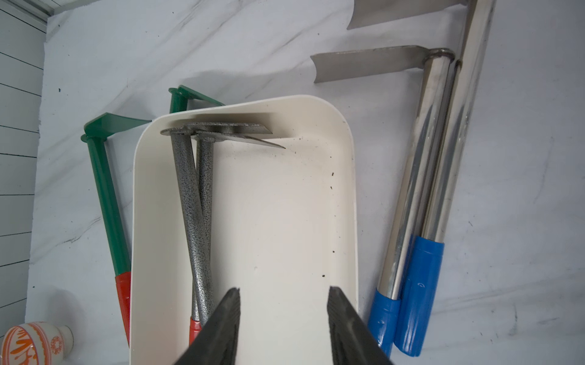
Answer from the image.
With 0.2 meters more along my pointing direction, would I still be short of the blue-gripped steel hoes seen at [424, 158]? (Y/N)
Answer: N
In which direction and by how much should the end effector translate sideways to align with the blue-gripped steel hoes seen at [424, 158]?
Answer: right: 14.0 centimeters
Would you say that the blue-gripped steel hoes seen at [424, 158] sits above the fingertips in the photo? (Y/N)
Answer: Y
